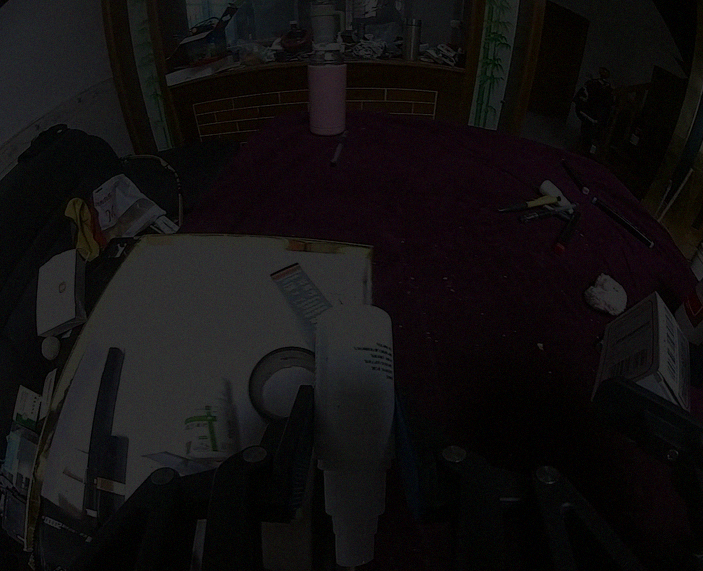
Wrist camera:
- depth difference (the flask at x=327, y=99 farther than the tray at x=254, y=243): 8.9 in.
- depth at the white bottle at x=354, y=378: 4.0 in.
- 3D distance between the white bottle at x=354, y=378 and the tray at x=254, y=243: 7.6 in.
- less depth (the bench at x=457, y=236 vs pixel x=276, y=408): Pixel x=276, y=408.
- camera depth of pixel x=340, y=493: 3.6 in.
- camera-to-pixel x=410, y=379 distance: 8.7 in.
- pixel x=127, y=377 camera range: 7.9 in.
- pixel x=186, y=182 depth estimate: 37.8 in.
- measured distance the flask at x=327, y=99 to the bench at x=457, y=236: 14.0 in.
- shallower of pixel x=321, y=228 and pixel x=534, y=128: Pixel x=321, y=228.
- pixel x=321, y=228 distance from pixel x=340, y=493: 11.2 in.
